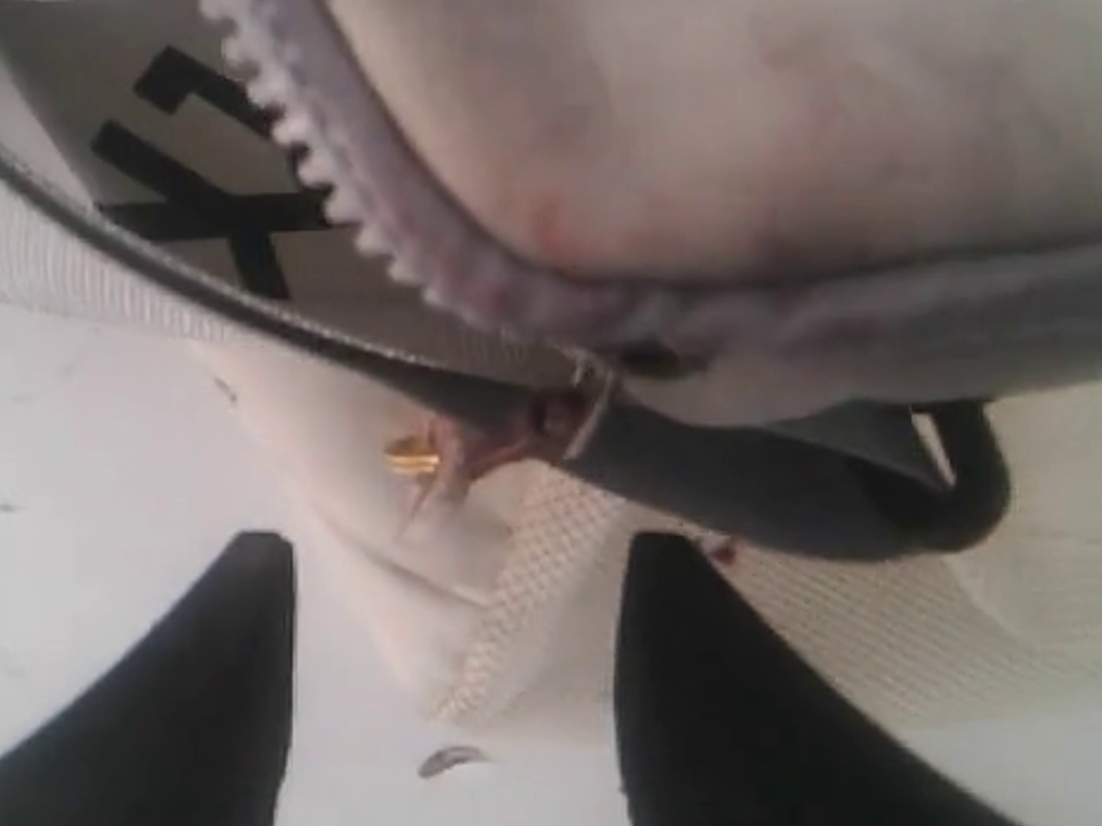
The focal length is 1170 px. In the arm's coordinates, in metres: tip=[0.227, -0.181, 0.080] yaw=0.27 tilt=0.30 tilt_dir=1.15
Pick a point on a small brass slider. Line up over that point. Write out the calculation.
Small brass slider: at (422, 458)
Where the gripper would land: (396, 472)
Gap right in the picture ~ 0.004 m
Gap up in the picture ~ 0.002 m
Picture right, in the arm's axes = (cos(yaw), sin(yaw)) = (cos(0.27), sin(0.27)) = (0.964, 0.267)
Picture up, in the arm's axes = (-sin(yaw), cos(yaw)) = (-0.267, 0.964)
Move = gap right * picture right + gap up * picture up = 0.004 * (0.964, 0.267) + 0.002 * (-0.267, 0.964) = (0.003, 0.003) m
New position = tip + move = (0.227, -0.181) + (0.003, 0.003) = (0.230, -0.178) m
Length of the move = sqrt(0.003**2 + 0.003**2) = 0.004 m
Lined up already (within 0.02 m)? 0.004 < 0.02, so yes
